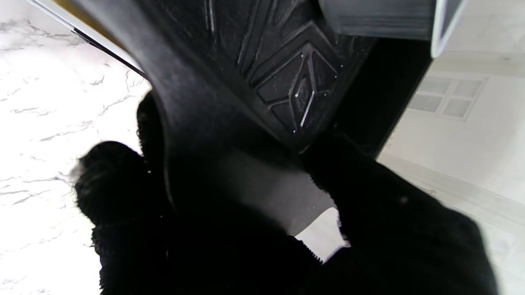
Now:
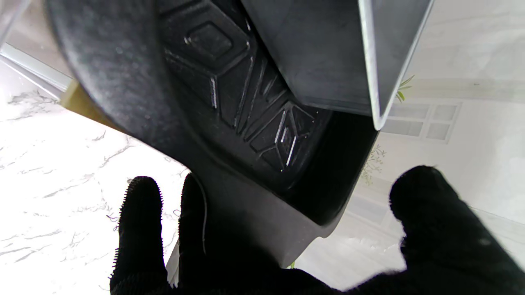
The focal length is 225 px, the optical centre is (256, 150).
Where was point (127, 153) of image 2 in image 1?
[127, 103]
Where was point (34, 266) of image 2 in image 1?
[33, 210]
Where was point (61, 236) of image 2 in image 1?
[60, 183]
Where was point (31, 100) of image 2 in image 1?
[22, 30]
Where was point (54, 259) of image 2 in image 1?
[54, 205]
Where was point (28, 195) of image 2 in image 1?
[24, 136]
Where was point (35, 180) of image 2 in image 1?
[31, 121]
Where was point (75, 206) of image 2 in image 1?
[74, 153]
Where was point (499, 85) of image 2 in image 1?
out of view
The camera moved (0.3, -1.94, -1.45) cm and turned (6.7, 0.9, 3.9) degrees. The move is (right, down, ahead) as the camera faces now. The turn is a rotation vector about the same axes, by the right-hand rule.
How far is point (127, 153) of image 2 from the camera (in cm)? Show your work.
Match in image 1: (127, 103)
Lens distortion: small
With the camera's turn undone = (127, 103) rotated by (-6.7, -0.9, -3.9) degrees = (122, 138)
Disparity in y = 138 - 153 = -15 px
Pixels from centre = 138 - 150 = -12 px
Depth = (focal length * move down - pixels from centre * move ahead) / disparity = (225 * (-1.94) - (-12) * (-1.45)) / (-15) = (-436.5 - 17.4) / (-15) = -453.9 / (-15) = 30.3 cm
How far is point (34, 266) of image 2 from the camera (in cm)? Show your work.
Match in image 1: (33, 210)
Lens distortion: too large to triangulate
Estimated depth ~ 25.7 cm
